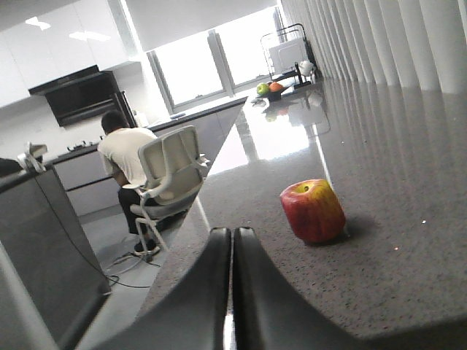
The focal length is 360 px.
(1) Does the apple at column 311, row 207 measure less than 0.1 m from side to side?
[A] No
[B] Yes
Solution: [B] Yes
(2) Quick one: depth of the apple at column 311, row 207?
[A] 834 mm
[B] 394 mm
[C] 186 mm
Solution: [B] 394 mm
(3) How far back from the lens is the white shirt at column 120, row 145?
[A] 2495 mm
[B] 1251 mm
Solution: [A] 2495 mm
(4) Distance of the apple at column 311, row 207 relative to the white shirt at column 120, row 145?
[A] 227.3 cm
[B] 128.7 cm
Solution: [A] 227.3 cm
